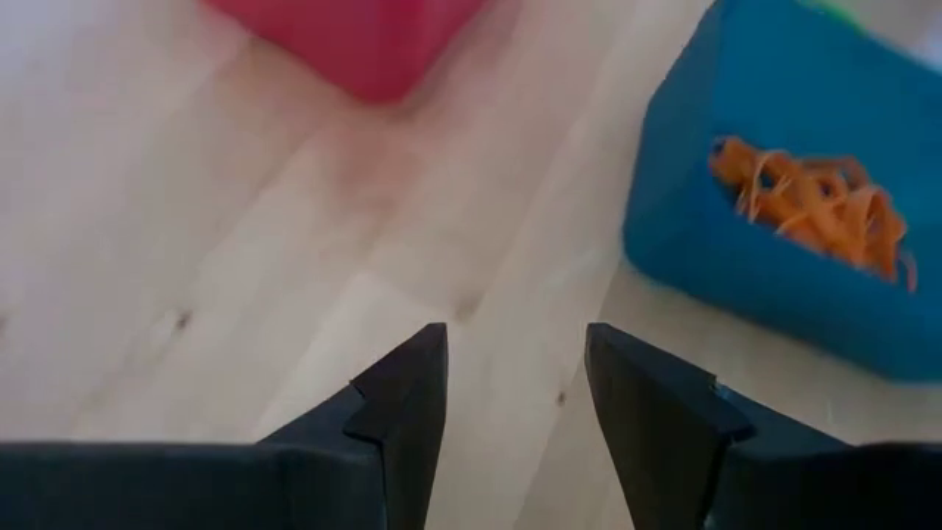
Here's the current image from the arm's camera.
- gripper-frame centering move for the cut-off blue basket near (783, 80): 14.1 cm right, 6.4 cm up
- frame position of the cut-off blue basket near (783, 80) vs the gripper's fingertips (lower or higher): higher
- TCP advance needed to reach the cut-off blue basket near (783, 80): 15.4 cm
